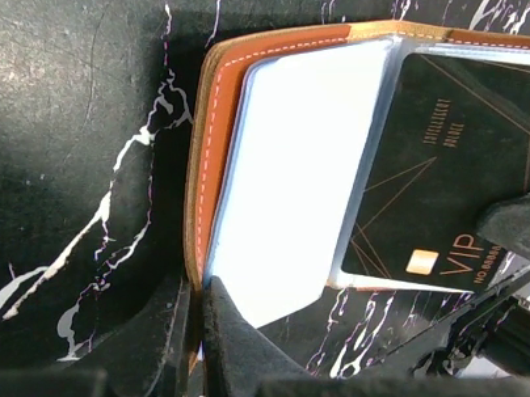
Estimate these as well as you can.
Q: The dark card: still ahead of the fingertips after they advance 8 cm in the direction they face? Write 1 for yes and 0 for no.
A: 0
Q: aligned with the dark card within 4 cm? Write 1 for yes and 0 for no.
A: 0
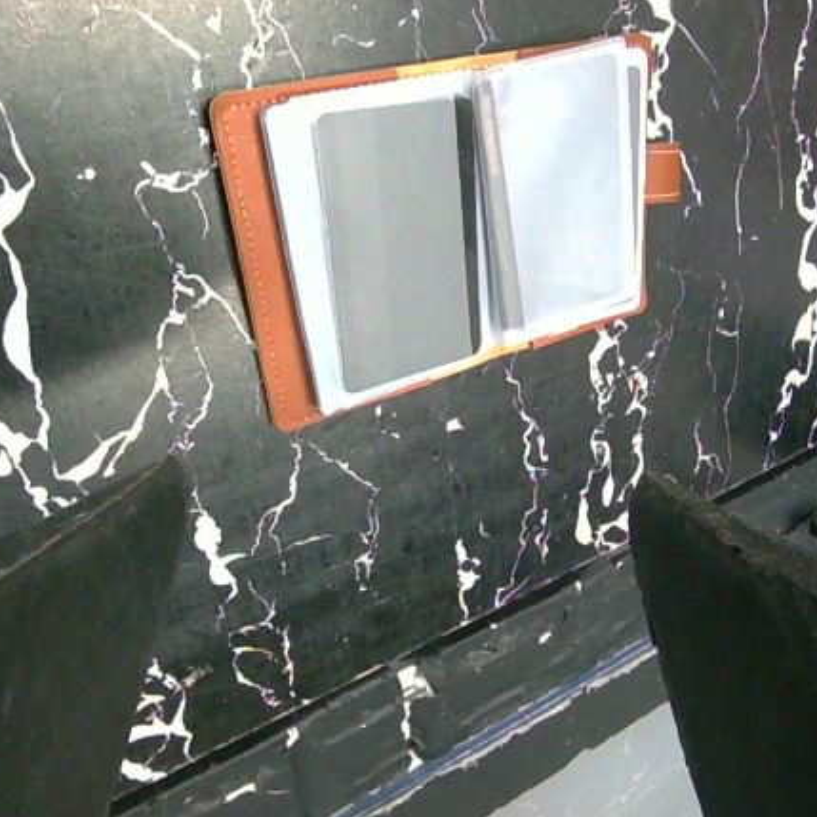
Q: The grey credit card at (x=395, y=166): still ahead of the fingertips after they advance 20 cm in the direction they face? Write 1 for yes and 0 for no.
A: 0
